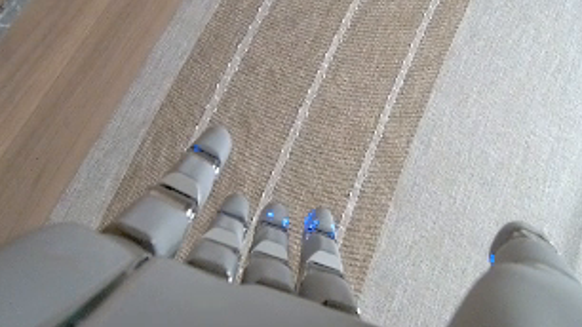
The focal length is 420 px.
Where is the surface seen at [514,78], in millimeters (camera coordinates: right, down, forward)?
(358, -124, 661)

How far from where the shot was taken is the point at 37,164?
381 millimetres

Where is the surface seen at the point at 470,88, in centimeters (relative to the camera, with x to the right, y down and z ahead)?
(27.5, -10.5, 63.4)

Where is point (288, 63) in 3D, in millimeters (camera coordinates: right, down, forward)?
(-2, -123, 575)

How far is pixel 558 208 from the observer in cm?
62.8

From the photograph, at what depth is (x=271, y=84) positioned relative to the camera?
1.842 feet

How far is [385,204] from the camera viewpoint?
55.5 cm

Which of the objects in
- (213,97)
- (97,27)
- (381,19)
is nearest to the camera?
(97,27)

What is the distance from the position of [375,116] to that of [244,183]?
20.5cm

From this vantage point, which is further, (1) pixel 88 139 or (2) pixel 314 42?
(2) pixel 314 42

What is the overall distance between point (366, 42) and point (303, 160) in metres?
0.195

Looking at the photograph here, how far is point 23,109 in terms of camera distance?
1.064ft

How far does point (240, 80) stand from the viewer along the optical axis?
0.552 meters

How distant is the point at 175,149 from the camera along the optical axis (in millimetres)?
508

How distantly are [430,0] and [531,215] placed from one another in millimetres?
339

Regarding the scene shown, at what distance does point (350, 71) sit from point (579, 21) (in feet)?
1.494

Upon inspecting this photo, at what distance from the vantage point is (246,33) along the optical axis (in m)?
0.570

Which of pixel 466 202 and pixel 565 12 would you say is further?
pixel 565 12

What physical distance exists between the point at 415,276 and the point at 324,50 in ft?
1.020

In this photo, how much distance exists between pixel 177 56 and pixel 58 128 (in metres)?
0.188

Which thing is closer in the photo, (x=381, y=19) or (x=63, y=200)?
(x=63, y=200)

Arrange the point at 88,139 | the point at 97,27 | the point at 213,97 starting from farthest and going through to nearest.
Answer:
the point at 213,97
the point at 88,139
the point at 97,27

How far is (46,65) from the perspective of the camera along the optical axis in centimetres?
32.8
